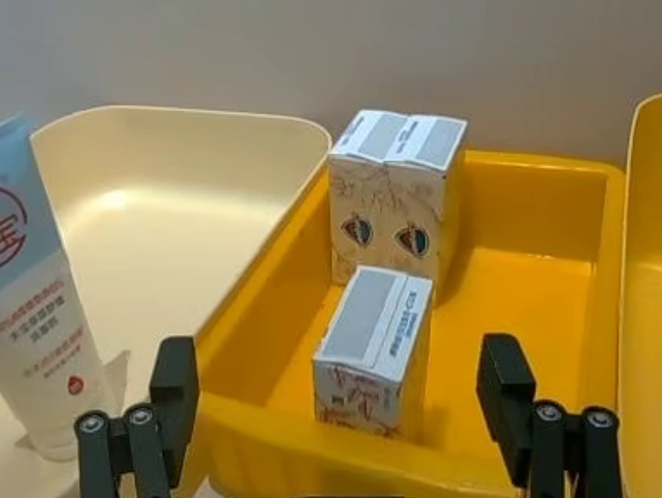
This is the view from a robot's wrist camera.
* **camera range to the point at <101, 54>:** 525 millimetres
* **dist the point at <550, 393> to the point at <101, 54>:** 409 millimetres
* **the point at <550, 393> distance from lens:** 368 millimetres
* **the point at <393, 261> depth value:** 414 millimetres
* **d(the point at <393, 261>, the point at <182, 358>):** 264 millimetres
